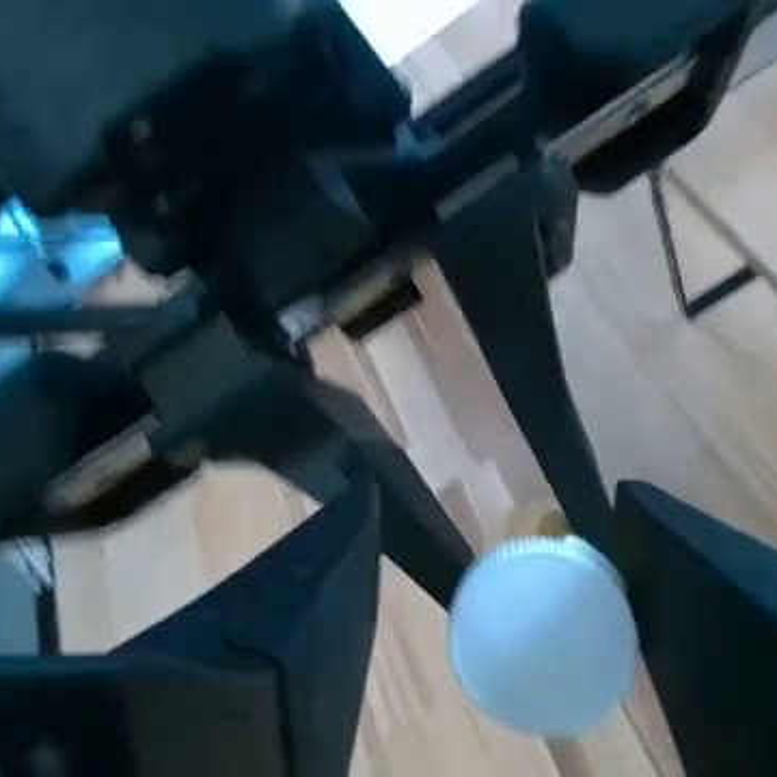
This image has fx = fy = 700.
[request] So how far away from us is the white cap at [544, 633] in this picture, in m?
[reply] 0.095 m
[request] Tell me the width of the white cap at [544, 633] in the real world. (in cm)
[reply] 2.5 cm
